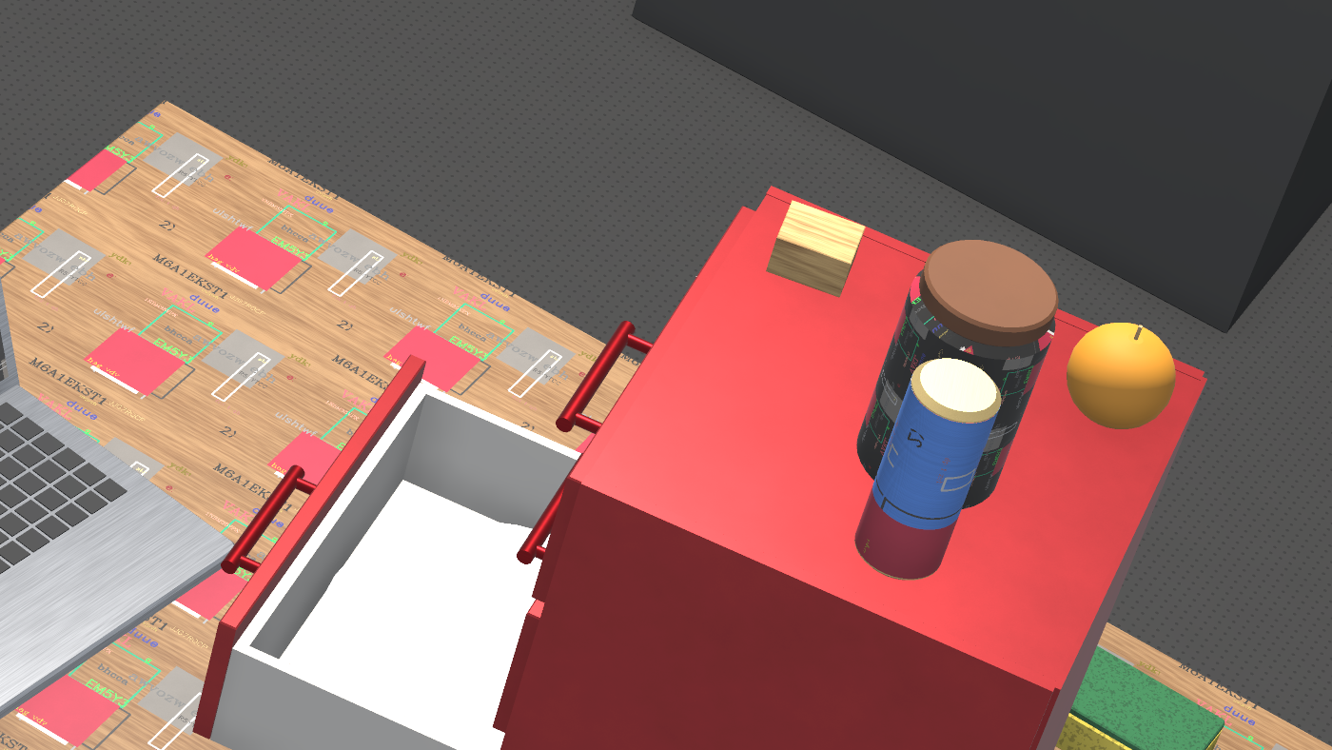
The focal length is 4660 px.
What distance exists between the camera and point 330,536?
3026mm

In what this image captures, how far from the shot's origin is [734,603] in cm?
272.5

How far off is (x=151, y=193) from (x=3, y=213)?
3.305ft

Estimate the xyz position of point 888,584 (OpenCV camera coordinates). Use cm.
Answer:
(12.9, 12.2, 271.3)

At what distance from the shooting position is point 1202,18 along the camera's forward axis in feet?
14.680

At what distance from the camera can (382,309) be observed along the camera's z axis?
3338 mm

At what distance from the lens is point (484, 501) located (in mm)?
3174

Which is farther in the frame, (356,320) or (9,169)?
(9,169)

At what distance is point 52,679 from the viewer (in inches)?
117.31

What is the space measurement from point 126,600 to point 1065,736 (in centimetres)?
63.9

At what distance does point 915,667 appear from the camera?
8.869ft

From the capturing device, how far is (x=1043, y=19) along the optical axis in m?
4.564

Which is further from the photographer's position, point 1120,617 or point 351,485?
point 1120,617

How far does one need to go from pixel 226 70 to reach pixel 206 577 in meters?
1.570

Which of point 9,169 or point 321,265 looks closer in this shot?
point 321,265

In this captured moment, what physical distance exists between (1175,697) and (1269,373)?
4.890ft

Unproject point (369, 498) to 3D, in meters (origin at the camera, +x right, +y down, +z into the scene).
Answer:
(-0.197, 0.082, 3.101)
